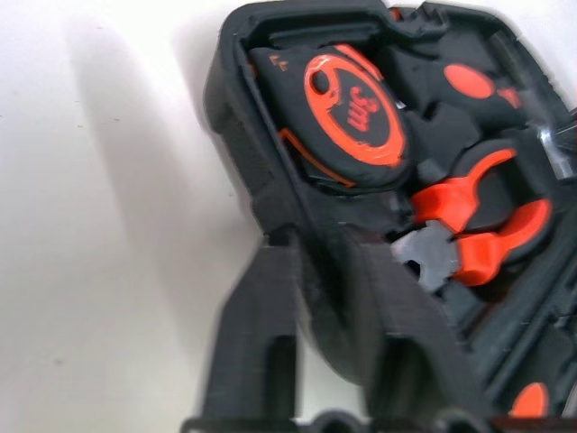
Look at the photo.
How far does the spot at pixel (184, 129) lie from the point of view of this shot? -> about 0.124m
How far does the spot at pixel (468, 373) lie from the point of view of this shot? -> about 0.061m
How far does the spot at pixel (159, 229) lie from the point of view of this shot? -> about 0.110m
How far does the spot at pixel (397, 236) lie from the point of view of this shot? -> about 0.121m
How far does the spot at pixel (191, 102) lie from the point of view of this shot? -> about 0.129m
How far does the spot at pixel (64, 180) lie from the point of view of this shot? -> about 0.101m
